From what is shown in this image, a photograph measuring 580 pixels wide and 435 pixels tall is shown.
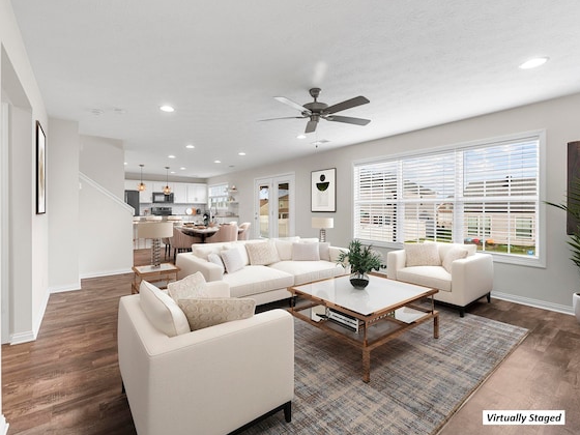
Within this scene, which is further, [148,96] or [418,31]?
[148,96]

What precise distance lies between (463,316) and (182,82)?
162 inches

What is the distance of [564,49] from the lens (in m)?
2.44

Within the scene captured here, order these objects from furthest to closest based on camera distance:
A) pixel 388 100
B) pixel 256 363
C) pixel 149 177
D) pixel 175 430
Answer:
pixel 149 177
pixel 388 100
pixel 256 363
pixel 175 430

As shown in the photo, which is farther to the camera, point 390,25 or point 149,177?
point 149,177

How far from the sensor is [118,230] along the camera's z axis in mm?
5134

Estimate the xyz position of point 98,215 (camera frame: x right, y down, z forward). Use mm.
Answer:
(-3481, -28, 4936)

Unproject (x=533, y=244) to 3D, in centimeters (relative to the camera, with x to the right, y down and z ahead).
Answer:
(320, 36, 383)

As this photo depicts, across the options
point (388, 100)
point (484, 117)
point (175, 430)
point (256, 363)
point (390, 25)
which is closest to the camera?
point (175, 430)

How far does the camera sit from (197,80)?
2.86 metres

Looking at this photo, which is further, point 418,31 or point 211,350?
point 418,31

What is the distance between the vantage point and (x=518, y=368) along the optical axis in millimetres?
2341

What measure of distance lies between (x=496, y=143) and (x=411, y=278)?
2.26 metres

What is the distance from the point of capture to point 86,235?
480 cm

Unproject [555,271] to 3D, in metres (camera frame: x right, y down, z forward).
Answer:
(3.29, 0.68, 3.62)

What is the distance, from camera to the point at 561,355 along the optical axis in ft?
8.31

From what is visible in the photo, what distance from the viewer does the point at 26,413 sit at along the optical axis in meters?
1.68

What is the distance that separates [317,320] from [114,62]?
3.02 metres

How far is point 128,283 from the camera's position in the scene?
4.57 m

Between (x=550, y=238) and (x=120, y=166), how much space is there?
23.0 feet

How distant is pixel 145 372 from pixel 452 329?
3.00 m

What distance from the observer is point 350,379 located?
2.12 meters

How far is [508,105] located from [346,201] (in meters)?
3.04
